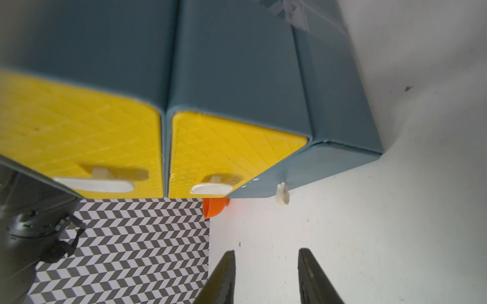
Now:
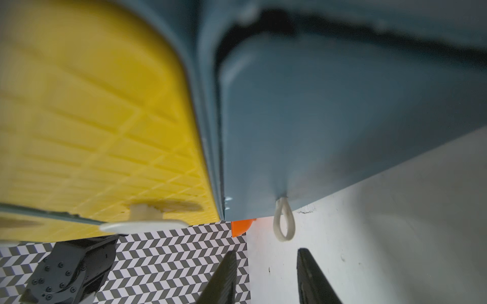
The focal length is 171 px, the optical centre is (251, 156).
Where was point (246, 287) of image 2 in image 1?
[203, 268]
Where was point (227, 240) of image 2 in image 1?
[191, 223]
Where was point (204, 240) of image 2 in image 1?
[168, 223]
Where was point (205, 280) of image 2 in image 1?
[166, 259]
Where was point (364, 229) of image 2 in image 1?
[315, 199]
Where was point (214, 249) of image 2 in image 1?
[178, 232]
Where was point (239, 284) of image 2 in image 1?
[197, 266]
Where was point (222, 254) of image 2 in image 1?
[185, 237]
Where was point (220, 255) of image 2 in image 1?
[182, 237]
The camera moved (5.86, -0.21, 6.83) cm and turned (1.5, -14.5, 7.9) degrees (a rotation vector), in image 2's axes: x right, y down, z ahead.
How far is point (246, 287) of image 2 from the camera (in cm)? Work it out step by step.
Same point in image 1: (203, 268)
Lens distortion: small, but non-square pixels can throw off triangulation
Depth by eye: about 55.1 cm
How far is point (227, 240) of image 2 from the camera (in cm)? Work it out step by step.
Same point in image 1: (191, 223)
Lens distortion: small, but non-square pixels can throw off triangulation
Depth by eye: about 59.6 cm
